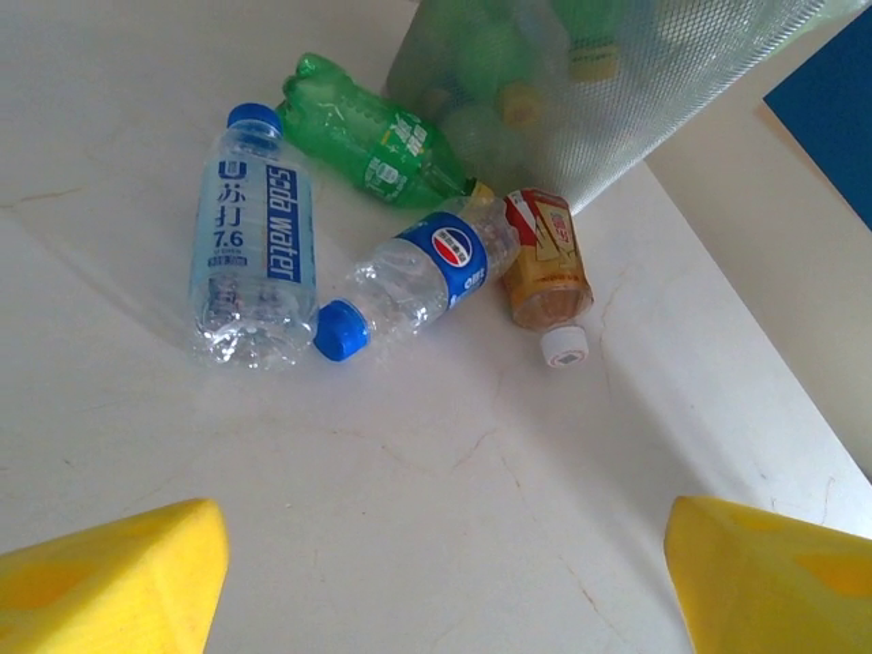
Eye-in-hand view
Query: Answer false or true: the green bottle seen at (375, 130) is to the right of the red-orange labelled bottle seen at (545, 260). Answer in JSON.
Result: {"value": "false"}
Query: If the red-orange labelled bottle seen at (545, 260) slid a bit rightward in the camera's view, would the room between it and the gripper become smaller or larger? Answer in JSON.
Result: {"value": "larger"}
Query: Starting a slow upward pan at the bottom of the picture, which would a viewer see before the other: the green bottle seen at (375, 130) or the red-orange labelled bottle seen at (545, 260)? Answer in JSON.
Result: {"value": "the red-orange labelled bottle"}
